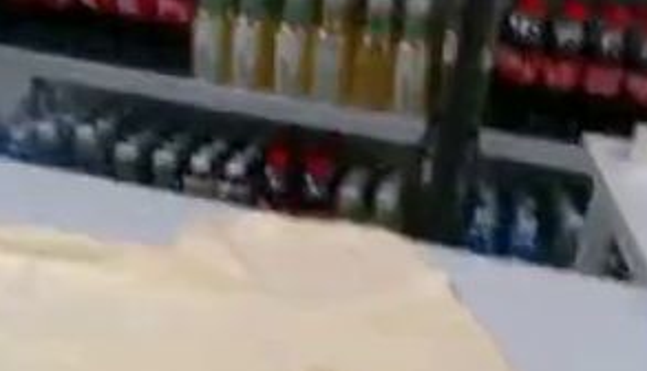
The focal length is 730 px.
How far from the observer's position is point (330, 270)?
0.497m

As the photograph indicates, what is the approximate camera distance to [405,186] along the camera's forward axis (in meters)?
1.441

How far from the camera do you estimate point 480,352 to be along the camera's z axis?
417 mm

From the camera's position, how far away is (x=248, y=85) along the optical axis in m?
1.350

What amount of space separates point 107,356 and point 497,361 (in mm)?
213

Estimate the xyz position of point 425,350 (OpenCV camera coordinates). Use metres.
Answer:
(0.058, 0.094, 0.409)

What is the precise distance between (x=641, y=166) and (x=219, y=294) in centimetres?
70.1

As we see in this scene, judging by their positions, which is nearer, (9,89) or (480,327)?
(480,327)

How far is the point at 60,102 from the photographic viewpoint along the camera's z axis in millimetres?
1644

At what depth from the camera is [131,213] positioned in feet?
1.811

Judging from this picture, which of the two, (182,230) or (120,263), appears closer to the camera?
(120,263)

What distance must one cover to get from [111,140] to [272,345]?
114.9 centimetres

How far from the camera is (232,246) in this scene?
1.699 feet

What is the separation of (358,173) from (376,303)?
3.268 feet

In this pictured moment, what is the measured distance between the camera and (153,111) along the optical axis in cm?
160.4

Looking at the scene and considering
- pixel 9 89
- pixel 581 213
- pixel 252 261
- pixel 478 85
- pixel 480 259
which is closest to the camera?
pixel 252 261

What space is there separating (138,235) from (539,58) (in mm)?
922

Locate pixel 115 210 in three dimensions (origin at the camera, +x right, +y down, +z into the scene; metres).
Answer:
(-0.152, 0.020, 0.554)

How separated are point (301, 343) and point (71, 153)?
44.99 inches

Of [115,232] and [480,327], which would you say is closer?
[480,327]

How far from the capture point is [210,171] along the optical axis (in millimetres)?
1405

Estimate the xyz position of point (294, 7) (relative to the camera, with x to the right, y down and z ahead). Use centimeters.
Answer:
(-4.7, -30.3, 132.0)

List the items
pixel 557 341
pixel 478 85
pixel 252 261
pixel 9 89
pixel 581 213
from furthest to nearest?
pixel 9 89 → pixel 581 213 → pixel 478 85 → pixel 252 261 → pixel 557 341
